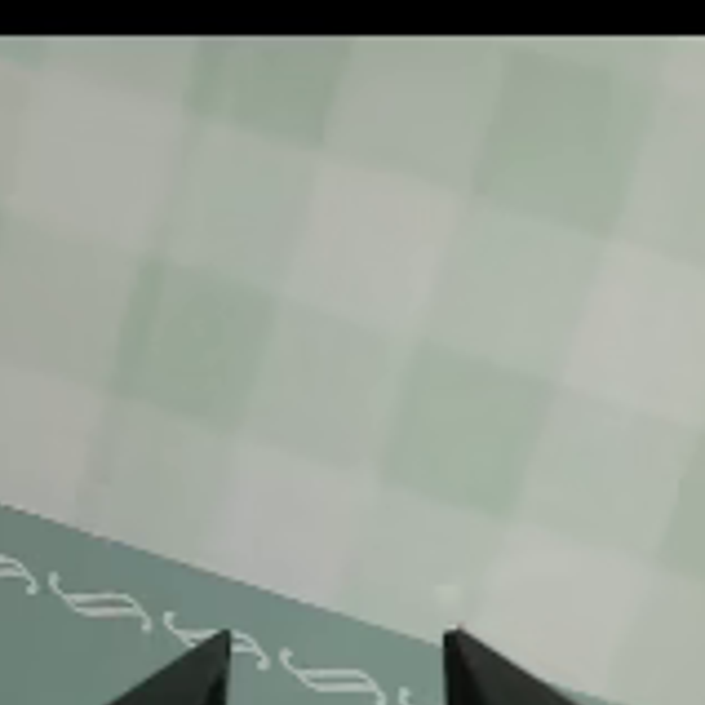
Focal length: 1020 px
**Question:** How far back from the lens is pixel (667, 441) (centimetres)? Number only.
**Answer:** 27.1

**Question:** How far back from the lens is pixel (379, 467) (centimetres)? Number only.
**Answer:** 27.7

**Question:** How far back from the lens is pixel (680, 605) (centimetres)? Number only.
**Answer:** 27.1

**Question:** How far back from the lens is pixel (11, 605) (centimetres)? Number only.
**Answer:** 28.7

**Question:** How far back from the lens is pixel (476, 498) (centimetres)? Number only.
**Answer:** 27.5

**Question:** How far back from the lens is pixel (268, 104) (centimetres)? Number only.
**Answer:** 27.6

